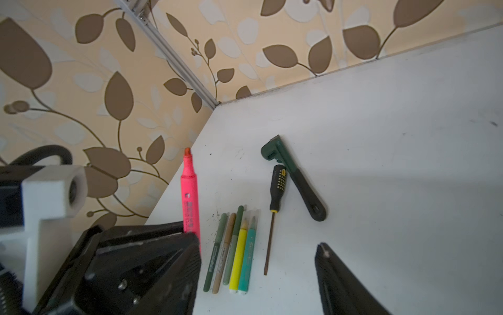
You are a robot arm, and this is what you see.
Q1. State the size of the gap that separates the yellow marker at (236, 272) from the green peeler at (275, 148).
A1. 11.4 cm

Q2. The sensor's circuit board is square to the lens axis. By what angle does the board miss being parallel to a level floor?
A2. 51 degrees

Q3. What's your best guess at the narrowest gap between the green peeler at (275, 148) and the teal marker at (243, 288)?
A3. 9.6 cm

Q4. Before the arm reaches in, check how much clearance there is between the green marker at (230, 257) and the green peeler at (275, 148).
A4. 10.9 cm

